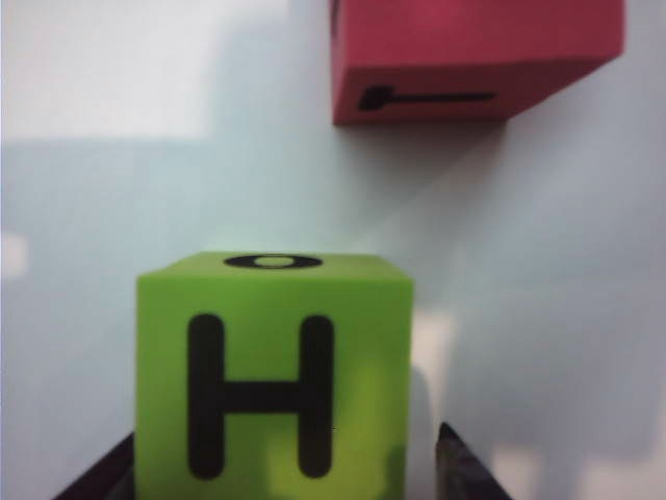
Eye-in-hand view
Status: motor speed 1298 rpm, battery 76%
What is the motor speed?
1298 rpm
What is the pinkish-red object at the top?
A block with a black mark
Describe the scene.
A bright green block with a black H on its front and a round black mark on top sits near the camera, with dark gripper tips on either side of its lower part. A pinkish-red block with a black mark is partly in view at the top. Both are on a pale surface with soft shadows and patches of light.
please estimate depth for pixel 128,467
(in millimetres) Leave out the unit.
83
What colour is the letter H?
Black
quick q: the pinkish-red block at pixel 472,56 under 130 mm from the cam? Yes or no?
Yes.
